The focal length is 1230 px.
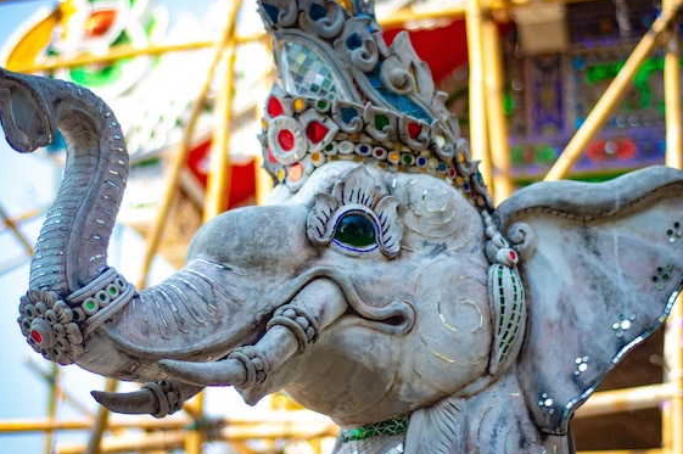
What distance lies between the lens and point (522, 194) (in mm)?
2008

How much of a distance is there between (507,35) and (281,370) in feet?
13.0

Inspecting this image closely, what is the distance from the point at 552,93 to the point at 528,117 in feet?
0.48

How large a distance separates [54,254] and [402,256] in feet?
1.71

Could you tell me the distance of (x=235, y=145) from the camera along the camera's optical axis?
18.1 ft

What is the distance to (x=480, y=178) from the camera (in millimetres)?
2033

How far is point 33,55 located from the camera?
5625 millimetres

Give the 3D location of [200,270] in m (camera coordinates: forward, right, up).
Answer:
(1.72, -0.20, -0.06)

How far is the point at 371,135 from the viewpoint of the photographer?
6.29ft

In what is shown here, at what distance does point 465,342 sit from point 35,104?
0.70 m

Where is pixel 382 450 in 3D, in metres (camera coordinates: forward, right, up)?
(1.84, 0.06, -0.34)

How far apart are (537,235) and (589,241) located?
0.09m

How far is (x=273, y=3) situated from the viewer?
201 centimetres

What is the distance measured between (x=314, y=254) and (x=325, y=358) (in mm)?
152

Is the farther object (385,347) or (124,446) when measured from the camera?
(124,446)

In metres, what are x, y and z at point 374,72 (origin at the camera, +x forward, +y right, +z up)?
(2.02, 0.05, 0.25)

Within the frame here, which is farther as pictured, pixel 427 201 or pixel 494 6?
pixel 494 6

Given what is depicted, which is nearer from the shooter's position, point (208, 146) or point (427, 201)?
point (427, 201)

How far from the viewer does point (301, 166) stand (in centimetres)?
195

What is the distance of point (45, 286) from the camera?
1.57 m

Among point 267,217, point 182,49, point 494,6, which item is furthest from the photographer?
point 182,49

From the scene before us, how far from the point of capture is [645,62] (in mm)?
5058

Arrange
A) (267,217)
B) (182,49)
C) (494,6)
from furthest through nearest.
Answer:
(182,49)
(494,6)
(267,217)
